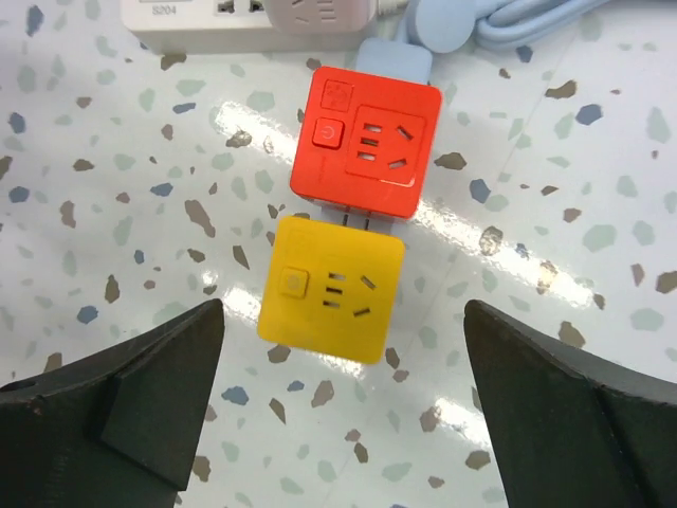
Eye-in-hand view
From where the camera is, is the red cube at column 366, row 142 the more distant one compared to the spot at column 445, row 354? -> No
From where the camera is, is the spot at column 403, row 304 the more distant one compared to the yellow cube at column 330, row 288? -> Yes
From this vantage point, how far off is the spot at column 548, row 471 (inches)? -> Around 3 inches.
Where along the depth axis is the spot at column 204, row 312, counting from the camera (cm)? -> That's 13 centimeters.
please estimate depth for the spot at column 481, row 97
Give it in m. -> Roughly 0.26 meters from the viewpoint.
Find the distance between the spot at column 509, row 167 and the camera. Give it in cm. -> 26 centimeters, roughly.
